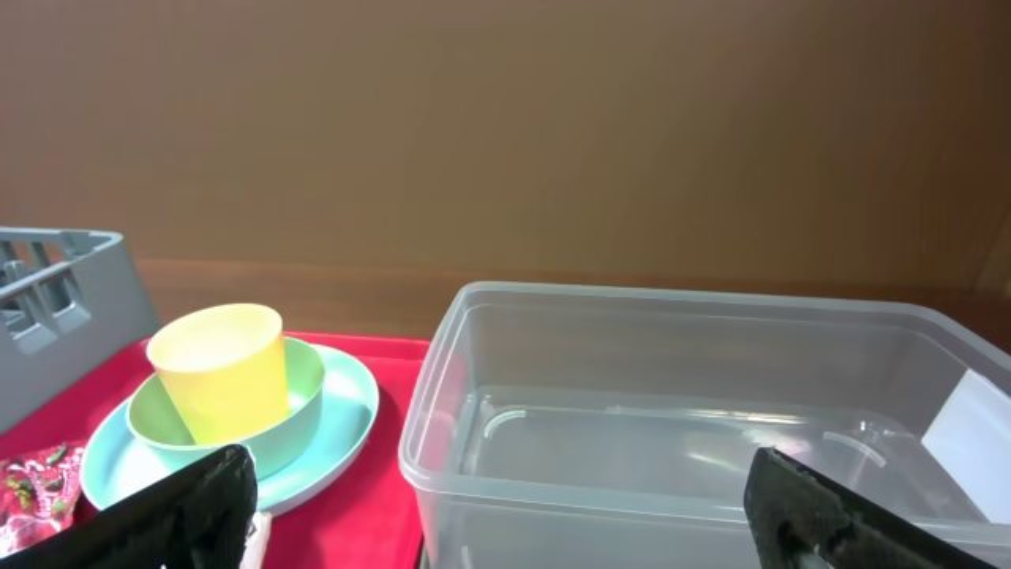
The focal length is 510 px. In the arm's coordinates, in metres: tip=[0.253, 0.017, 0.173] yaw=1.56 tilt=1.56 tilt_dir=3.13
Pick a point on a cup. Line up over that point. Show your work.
Cup: pixel (221, 367)
Spot straight below the gripper: below the picture
Error right in the picture ≈ -0.152 m
Error up in the picture ≈ 0.161 m
Picture right, in the arm's axes = (cos(yaw), sin(yaw)) = (cos(1.56), sin(1.56)) = (0.011, 1.000)
Picture up, in the arm's axes = (-sin(yaw), cos(yaw)) = (-1.000, 0.011)
Move = error right · picture right + error up · picture up = -0.152 · (0.011, 1.000) + 0.161 · (-1.000, 0.011) = (-0.163, -0.150) m
Goal = tip + move = (0.253, 0.017) + (-0.163, -0.150) = (0.090, -0.133) m
Distance to move = √((-0.163)² + (-0.150)²) = 0.222 m
Lined up before moving (within 0.02 m)? 0.222 ≥ 0.02, so no
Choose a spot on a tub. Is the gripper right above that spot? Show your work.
Tub: pixel (694, 413)
Spot straight below the gripper: below the picture
Error right in the picture ≈ 0.146 m
Error up in the picture ≈ 0.233 m
Picture right, in the arm's axes = (cos(yaw), sin(yaw)) = (cos(1.56), sin(1.56)) = (0.011, 1.000)
Picture up, in the arm's axes = (-sin(yaw), cos(yaw)) = (-1.000, 0.011)
Move = error right · picture right + error up · picture up = 0.146 · (0.011, 1.000) + 0.233 · (-1.000, 0.011) = (-0.231, 0.149) m
Goal = tip + move = (0.253, 0.017) + (-0.231, 0.149) = (0.022, 0.166) m
Distance to move = √((-0.231)² + 0.149²) = 0.275 m
Lined up (within 0.02 m)? 0.275 ≥ 0.02, so no
